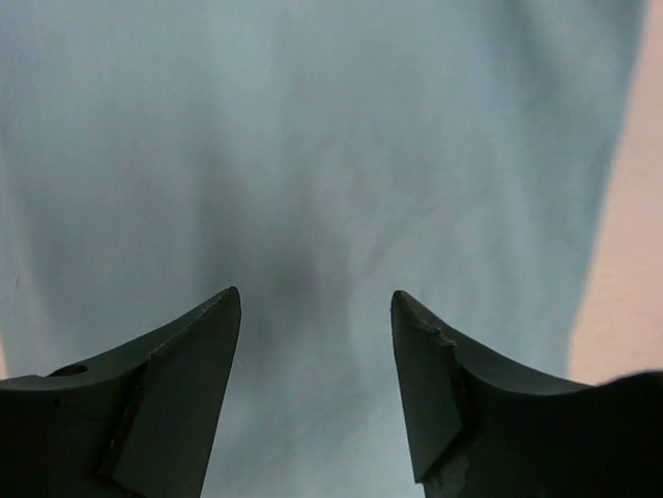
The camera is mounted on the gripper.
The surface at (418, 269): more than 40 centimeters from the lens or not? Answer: nope
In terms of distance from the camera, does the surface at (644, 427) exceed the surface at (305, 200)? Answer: nope
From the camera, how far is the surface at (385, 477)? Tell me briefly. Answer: Its depth is about 20.4 centimeters.
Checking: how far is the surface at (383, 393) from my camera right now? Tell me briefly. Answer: It's about 19.7 centimeters away.
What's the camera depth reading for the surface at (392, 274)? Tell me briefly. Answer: Its depth is about 19.0 centimeters.
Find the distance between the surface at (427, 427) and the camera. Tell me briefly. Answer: I'd say 9.3 centimeters.
